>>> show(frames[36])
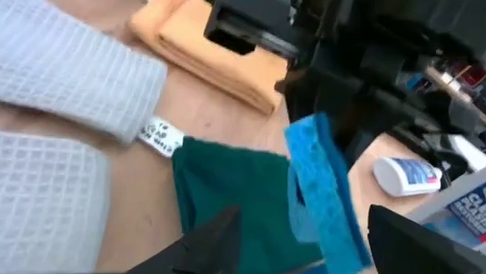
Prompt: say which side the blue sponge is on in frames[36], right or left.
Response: right

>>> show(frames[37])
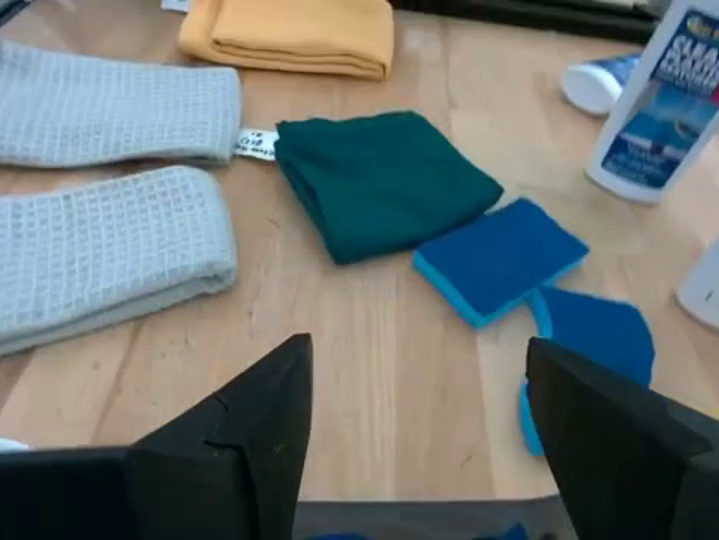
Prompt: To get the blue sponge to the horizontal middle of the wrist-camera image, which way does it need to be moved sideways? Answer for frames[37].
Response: left

